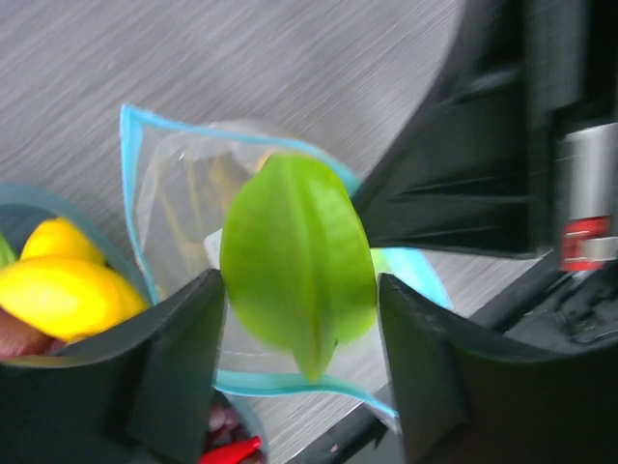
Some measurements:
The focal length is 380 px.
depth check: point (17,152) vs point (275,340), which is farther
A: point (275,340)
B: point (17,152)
B: point (17,152)
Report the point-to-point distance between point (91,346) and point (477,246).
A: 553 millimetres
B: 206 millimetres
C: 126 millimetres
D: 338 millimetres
C: 126 millimetres
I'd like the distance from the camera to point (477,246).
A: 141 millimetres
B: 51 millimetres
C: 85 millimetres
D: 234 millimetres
A: 141 millimetres
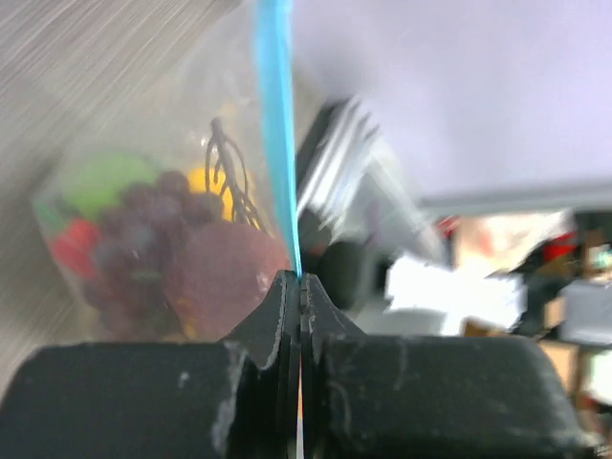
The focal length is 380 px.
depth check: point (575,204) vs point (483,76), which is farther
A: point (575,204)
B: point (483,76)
A: point (575,204)
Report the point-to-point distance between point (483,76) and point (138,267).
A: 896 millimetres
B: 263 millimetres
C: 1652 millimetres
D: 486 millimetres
D: 486 millimetres
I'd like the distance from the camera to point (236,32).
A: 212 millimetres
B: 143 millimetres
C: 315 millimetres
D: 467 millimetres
D: 467 millimetres
